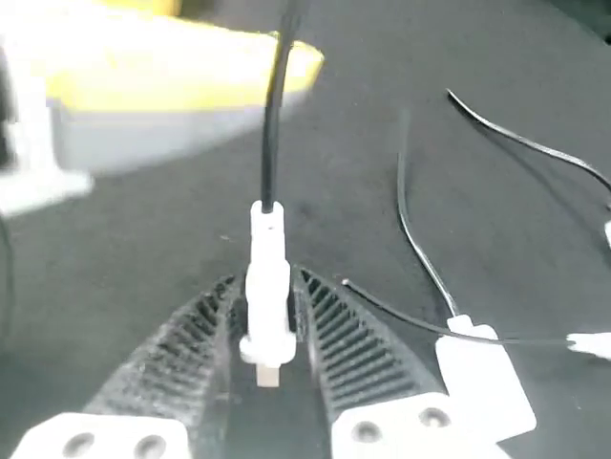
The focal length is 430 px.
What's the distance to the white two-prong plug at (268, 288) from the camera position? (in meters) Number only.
0.121
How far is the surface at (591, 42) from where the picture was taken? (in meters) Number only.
0.364
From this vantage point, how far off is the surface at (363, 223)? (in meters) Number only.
0.254
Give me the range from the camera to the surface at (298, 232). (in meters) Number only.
0.245
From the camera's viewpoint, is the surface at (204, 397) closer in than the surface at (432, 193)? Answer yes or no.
Yes
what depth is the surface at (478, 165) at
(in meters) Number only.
0.285
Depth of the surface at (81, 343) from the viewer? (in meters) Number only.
0.204
